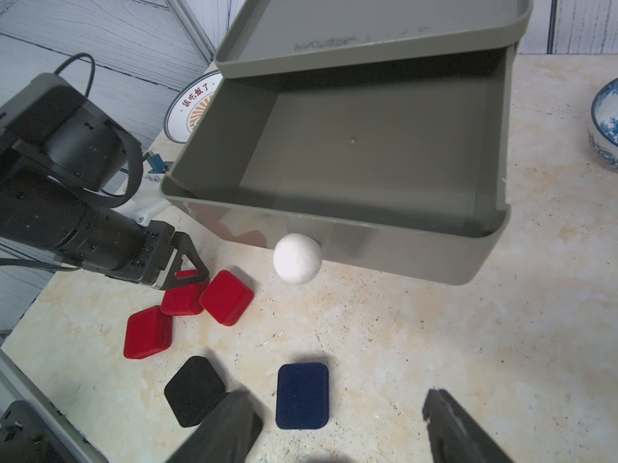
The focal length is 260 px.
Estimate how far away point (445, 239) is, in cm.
11.1
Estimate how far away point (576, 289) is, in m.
0.260
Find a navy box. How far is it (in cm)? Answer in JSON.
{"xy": [301, 395], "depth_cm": 26.5}
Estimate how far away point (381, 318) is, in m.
0.298
